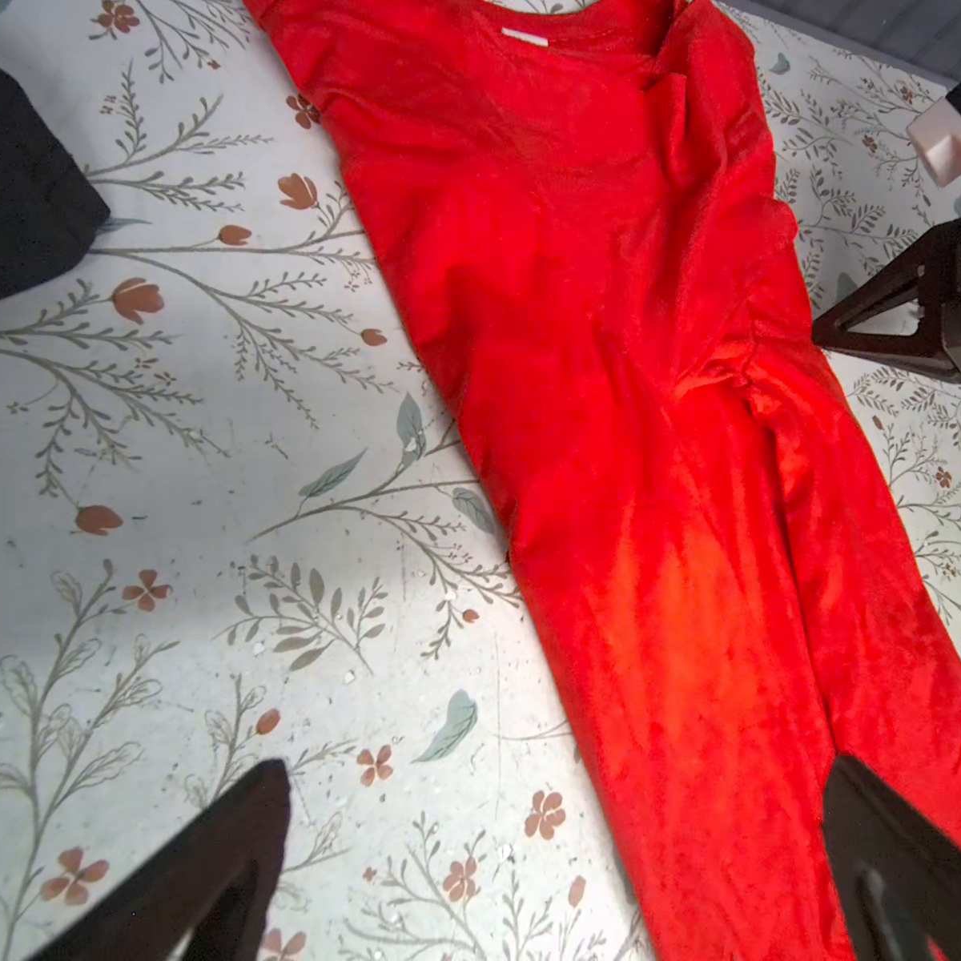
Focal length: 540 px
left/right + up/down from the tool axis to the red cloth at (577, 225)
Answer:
right 1 inch / up 3 inches
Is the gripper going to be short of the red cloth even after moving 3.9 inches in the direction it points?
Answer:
yes
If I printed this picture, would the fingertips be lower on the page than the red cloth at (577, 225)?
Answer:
yes
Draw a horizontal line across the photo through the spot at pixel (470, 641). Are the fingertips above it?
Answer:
no
